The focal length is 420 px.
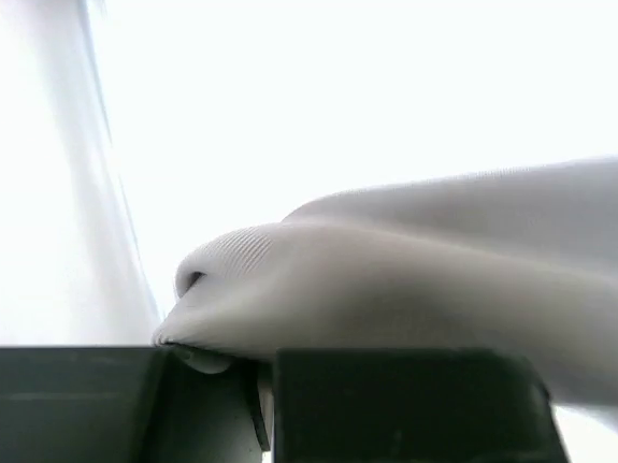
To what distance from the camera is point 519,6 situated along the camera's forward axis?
287 millimetres

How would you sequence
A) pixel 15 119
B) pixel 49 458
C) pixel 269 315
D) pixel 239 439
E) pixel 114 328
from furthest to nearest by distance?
pixel 114 328 > pixel 15 119 > pixel 269 315 > pixel 239 439 > pixel 49 458

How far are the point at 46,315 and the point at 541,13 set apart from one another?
0.428m

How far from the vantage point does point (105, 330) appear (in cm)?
38.1

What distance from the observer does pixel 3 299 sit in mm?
307

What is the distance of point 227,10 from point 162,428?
36.6cm

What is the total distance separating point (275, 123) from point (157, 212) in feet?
0.454

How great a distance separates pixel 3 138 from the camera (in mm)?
315

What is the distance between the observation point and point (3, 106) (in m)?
0.317

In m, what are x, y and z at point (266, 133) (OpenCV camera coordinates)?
(-0.035, -0.080, 0.345)

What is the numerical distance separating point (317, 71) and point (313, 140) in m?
0.053

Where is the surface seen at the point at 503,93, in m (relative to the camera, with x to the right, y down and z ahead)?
(0.137, -0.097, 0.297)

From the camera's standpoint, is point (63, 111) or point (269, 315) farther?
point (63, 111)

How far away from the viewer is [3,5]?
13.02 inches

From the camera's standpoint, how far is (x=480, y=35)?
0.296 m

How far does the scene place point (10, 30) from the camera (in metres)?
0.332

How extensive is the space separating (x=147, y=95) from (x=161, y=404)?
384mm

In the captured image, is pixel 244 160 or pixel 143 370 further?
pixel 244 160

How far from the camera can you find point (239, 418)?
57 millimetres

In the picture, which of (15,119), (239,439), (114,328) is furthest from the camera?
(114,328)

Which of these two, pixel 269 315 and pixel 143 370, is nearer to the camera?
pixel 143 370

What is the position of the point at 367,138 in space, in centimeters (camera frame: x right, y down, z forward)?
(4.5, -7.2, 32.6)

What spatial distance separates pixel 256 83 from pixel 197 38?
0.215ft
